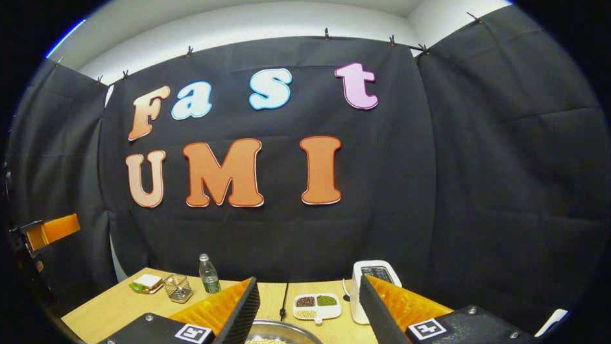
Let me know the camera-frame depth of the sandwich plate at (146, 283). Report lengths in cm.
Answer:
49.5 centimetres
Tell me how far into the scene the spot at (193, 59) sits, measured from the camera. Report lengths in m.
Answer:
0.815 metres
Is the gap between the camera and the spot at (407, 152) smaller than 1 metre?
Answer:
yep
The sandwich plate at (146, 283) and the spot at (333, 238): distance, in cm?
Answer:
78.8 centimetres
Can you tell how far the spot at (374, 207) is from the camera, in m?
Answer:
0.790 metres
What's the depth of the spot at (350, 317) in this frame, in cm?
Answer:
45.0 centimetres
